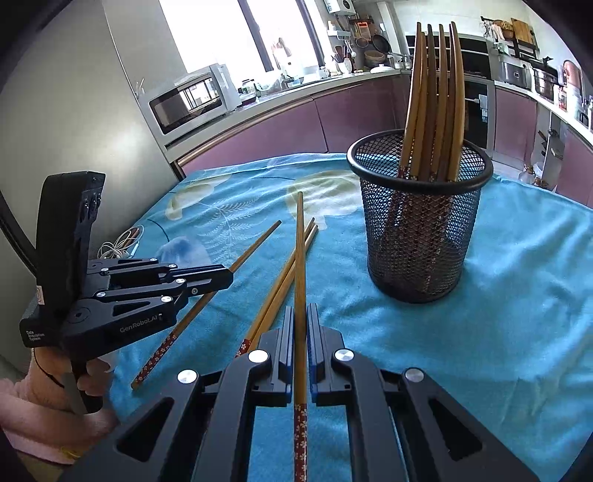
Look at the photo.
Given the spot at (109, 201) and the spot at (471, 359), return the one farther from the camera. the spot at (109, 201)
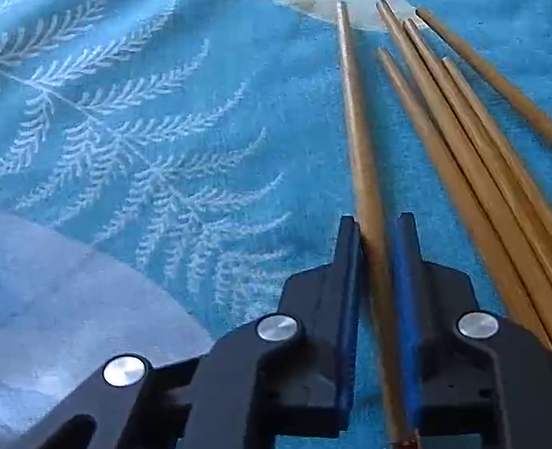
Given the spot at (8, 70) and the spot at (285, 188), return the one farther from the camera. the spot at (8, 70)
